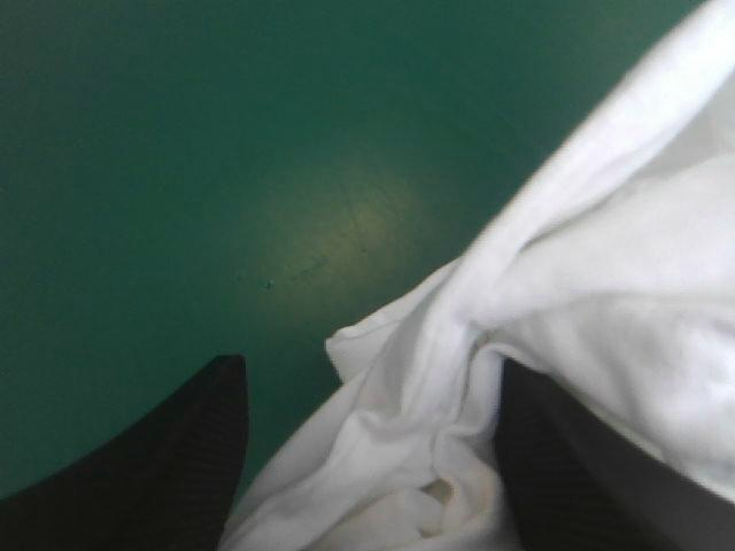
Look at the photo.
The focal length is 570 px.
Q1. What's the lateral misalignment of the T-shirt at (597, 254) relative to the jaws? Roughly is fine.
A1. It's 4 centimeters to the right.

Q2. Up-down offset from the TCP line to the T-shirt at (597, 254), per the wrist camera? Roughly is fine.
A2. Jog 3 centimeters up.

